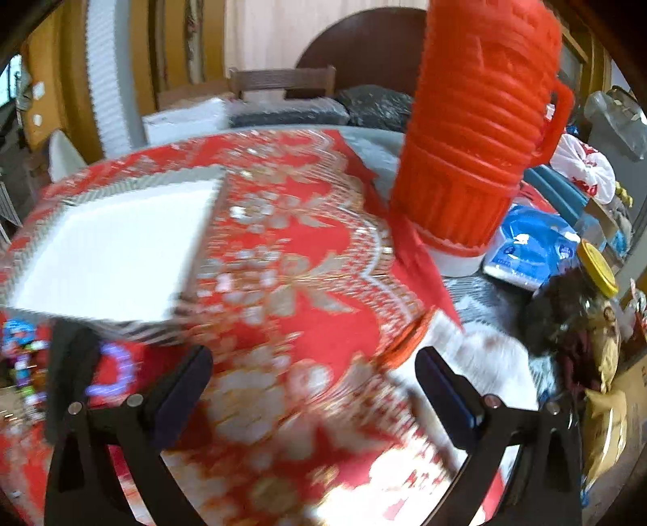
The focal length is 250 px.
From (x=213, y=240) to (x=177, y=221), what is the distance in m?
0.063

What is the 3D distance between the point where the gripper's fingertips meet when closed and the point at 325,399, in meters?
0.040

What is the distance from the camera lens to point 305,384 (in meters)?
0.145

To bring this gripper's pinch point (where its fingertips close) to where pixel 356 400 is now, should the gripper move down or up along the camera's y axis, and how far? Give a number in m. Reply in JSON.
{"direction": "down", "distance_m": 0.040}

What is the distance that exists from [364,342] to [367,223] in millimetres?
135

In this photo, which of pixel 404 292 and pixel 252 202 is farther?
pixel 252 202

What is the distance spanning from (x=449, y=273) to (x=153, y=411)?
23.8 centimetres

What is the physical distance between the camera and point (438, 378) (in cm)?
8.1

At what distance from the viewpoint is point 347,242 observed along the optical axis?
0.766 ft

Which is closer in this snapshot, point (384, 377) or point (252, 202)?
point (384, 377)

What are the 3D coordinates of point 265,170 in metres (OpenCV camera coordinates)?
(-0.069, -0.157, 0.336)

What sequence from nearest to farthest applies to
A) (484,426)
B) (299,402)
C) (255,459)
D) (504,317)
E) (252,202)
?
(484,426) → (255,459) → (299,402) → (504,317) → (252,202)

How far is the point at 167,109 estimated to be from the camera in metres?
0.604

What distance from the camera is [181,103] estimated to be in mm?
634

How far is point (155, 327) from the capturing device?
4.98 inches

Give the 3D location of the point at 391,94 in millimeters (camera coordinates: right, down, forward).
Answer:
(256, -590, 611)

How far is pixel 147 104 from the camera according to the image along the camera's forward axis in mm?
707

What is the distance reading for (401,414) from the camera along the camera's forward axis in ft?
0.431

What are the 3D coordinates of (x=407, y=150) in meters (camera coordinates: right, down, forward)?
(0.088, -0.117, 0.196)

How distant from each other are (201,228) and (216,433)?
0.642 feet

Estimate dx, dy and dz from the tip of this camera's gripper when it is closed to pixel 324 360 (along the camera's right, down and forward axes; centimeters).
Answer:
(0.7, 1.8, 2.7)

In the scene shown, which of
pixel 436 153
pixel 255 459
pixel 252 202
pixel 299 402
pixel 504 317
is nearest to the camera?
pixel 255 459

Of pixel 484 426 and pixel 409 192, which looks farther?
pixel 409 192

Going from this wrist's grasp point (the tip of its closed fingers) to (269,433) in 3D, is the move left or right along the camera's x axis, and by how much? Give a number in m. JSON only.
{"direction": "left", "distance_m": 0.026}

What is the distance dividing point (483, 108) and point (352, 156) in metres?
0.288

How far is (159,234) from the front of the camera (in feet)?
0.754

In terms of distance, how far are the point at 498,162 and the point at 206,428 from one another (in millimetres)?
270
